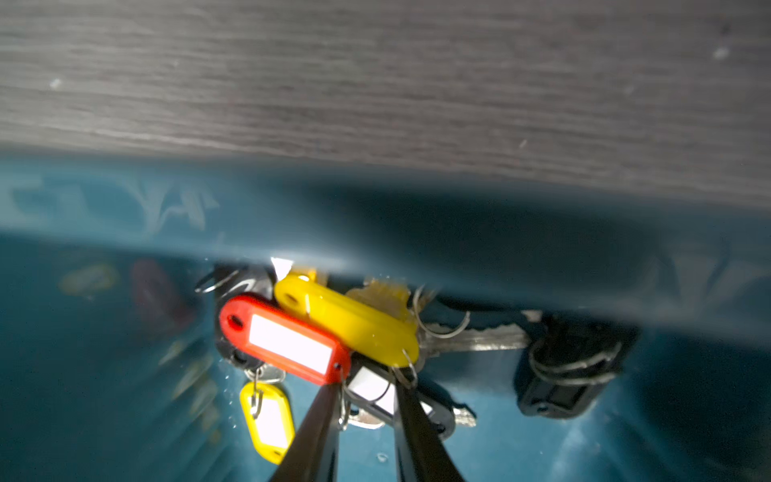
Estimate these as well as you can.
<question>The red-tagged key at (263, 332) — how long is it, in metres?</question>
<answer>Best guess, 0.045 m.</answer>
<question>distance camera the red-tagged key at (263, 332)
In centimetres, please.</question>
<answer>8.5 cm from the camera.</answer>
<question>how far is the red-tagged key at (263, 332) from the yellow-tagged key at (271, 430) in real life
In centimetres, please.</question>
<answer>Best guess: 5.7 cm.</answer>
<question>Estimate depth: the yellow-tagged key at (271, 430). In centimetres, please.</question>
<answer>11.4 cm.</answer>
